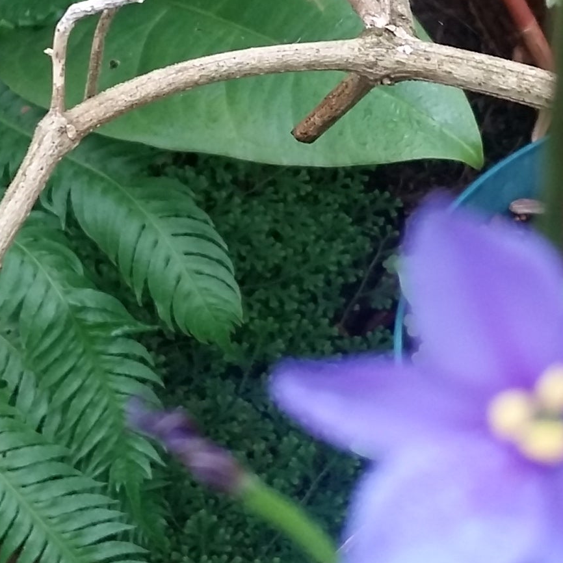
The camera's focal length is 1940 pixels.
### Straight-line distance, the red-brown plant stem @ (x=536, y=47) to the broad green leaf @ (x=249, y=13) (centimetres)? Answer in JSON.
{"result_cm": 10.7}

